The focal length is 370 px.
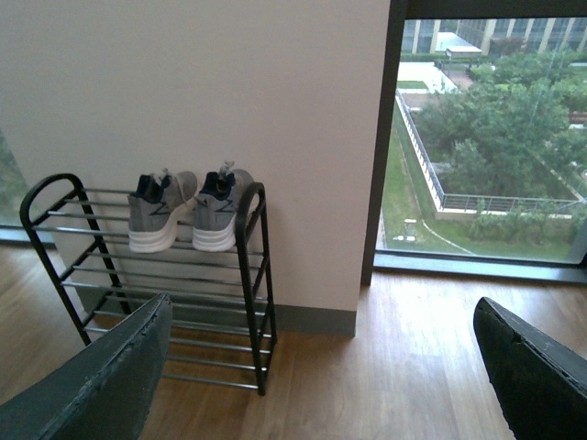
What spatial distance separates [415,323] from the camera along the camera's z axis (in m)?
1.100

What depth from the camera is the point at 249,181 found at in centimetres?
69.2

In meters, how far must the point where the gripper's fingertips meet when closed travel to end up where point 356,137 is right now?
0.613

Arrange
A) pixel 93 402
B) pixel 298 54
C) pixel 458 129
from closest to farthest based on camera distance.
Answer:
pixel 93 402
pixel 298 54
pixel 458 129

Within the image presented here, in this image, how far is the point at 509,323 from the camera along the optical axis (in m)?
0.086

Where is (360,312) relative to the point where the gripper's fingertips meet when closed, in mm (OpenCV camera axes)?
(200, 250, 1032)

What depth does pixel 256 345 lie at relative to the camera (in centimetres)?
78.3

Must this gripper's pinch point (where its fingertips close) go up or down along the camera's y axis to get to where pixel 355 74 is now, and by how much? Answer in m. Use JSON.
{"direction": "up", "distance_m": 0.279}

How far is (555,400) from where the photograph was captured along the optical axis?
0.073m

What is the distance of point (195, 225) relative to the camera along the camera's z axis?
0.671 meters

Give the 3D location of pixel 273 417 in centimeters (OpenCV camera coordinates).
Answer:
(-5.0, 47.9, 90.0)

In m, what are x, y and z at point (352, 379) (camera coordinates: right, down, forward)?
(0.156, 0.411, 0.967)

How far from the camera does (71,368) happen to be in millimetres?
69

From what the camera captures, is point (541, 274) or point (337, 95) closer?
point (337, 95)

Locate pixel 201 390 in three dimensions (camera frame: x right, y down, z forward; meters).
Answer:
(-0.246, 0.444, 0.967)

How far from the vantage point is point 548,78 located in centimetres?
89.7

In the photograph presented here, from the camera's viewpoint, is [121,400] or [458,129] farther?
[458,129]

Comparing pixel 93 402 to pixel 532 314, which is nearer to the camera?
pixel 93 402

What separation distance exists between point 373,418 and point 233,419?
1.136ft

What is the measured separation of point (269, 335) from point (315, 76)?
0.646 metres

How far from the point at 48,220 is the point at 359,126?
76.4 centimetres

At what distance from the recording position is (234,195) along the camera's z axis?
0.644m

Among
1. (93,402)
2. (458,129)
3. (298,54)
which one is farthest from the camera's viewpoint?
(458,129)

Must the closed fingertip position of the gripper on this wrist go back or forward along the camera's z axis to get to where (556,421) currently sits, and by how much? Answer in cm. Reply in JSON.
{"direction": "back", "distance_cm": 2.7}

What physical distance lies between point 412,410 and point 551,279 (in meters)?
0.731

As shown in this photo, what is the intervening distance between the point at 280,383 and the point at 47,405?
0.984 m

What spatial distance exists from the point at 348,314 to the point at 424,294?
37.5cm
